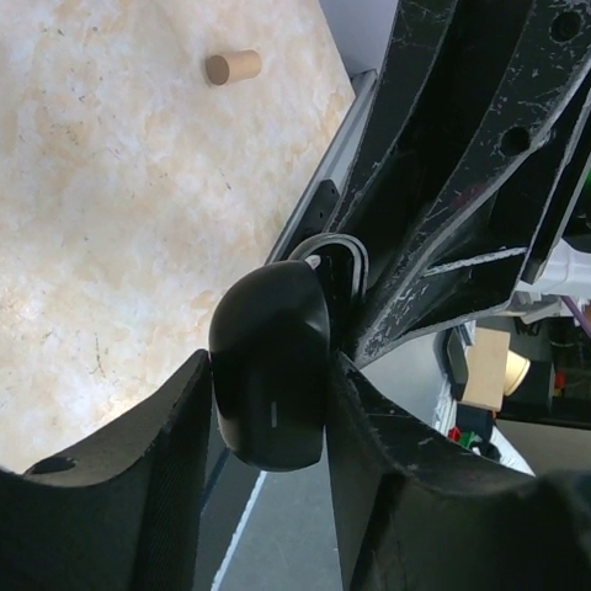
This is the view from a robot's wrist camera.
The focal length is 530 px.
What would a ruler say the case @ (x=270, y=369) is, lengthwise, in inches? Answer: ~2.2 in
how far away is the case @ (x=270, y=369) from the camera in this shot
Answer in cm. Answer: ~13.0 cm
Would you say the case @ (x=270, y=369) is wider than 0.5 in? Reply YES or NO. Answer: YES
